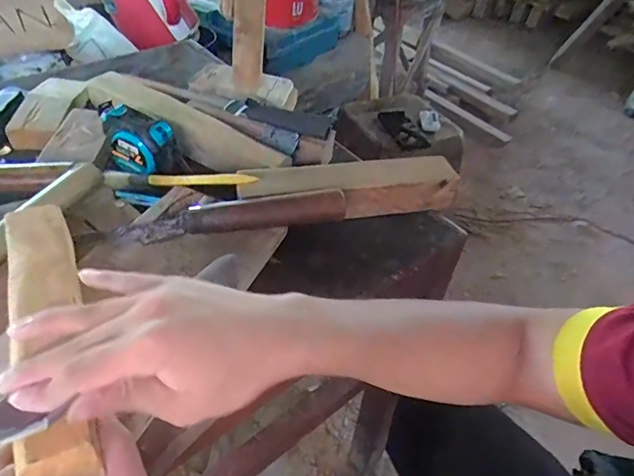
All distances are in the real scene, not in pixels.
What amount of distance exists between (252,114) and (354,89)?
77.7 centimetres

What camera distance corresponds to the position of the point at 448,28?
2.199m

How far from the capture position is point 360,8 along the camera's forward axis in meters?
1.145

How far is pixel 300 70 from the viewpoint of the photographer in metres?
1.086

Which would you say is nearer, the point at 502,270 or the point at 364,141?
the point at 364,141

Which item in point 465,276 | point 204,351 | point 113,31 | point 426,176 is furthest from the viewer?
point 465,276

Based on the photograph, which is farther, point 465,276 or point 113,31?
point 465,276

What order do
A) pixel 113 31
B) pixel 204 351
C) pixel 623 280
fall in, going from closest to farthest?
pixel 204 351 → pixel 113 31 → pixel 623 280

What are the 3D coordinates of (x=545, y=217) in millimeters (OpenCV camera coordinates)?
(912, -80, 1845)

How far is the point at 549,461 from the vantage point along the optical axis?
1.875 ft

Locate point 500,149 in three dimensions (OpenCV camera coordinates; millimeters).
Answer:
(820, -396, 2064)

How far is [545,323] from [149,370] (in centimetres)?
29.9

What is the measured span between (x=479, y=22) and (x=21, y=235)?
2.703 m

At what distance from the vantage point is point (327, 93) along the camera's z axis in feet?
4.025

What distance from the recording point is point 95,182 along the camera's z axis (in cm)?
47.6

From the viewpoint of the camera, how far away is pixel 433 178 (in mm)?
519

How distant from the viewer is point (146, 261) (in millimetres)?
411

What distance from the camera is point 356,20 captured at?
1163 millimetres

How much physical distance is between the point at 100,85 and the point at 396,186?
1.288 ft

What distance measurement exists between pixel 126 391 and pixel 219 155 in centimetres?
35.1

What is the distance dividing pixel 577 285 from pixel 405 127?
0.979 m

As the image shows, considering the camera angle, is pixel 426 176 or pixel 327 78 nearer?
pixel 426 176

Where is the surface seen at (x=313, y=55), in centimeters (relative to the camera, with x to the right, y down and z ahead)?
(-0.9, -43.4, 109.8)
